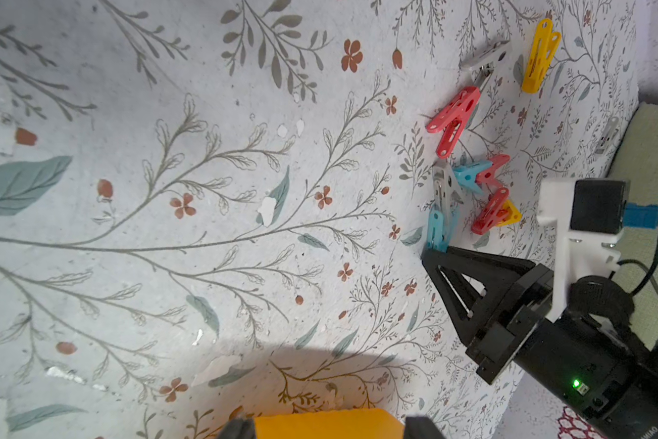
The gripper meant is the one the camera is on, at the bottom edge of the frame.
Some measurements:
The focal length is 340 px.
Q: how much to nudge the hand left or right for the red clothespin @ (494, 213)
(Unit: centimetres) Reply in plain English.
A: Roughly 16.2 cm right.
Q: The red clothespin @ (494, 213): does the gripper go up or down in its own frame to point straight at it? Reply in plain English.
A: Go down.
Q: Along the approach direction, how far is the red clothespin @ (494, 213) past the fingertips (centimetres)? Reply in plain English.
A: 26.3 cm along the approach axis.
